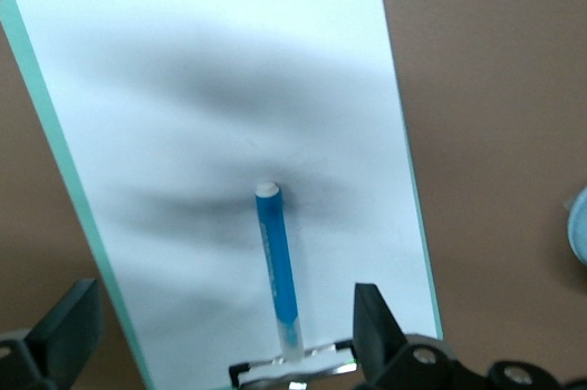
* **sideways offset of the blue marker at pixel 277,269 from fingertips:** 24 millimeters right
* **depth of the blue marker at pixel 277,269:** 286 millimeters
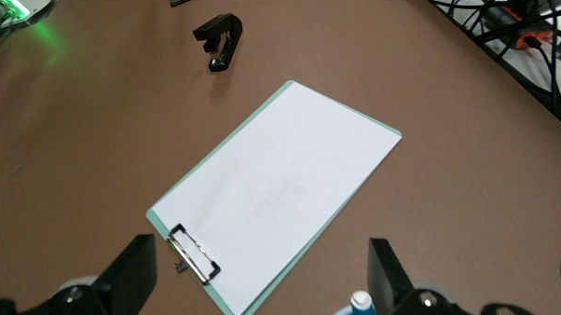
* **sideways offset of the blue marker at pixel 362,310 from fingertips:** 65 millimeters right
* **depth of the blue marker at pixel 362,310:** 260 millimeters
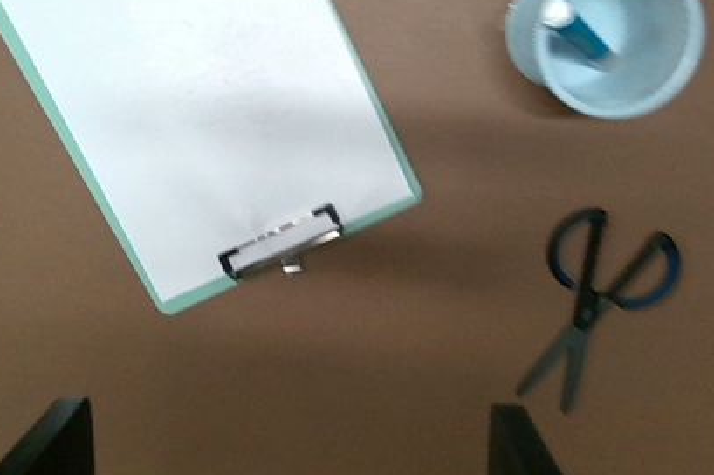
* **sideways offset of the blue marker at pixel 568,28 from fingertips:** 143 millimeters right
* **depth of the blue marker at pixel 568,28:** 387 millimeters
